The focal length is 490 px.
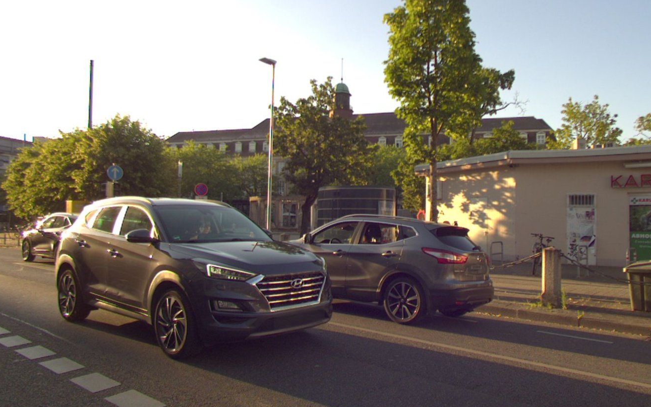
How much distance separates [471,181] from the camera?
2021cm

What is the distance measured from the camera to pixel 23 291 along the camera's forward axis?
9456 mm

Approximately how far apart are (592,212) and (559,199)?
1.15m

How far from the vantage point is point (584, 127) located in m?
33.8

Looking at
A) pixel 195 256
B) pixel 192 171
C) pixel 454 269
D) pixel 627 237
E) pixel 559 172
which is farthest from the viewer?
pixel 192 171

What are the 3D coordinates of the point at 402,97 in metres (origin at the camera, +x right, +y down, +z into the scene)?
(1.73, -2.32, 11.04)

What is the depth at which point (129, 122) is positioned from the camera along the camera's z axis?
99.1 feet

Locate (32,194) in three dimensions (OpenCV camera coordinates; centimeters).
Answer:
(-2069, -59, 3562)

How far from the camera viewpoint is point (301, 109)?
2250 centimetres

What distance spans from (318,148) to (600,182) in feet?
36.8

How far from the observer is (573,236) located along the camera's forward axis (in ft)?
56.8

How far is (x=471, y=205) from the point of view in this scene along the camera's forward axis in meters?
20.2

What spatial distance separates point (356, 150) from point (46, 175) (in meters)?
20.4

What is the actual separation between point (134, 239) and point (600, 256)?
1638 centimetres

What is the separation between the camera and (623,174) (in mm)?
16608

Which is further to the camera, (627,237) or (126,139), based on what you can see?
(126,139)

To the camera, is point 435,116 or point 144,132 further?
point 144,132

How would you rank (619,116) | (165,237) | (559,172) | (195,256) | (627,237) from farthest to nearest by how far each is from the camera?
(619,116)
(559,172)
(627,237)
(165,237)
(195,256)

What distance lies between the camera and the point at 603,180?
1694 centimetres

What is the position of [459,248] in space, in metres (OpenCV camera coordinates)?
(1.90, 0.62, 6.97)

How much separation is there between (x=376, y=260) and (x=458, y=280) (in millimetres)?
1274

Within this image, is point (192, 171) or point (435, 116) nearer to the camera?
point (435, 116)

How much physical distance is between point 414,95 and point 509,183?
9256mm
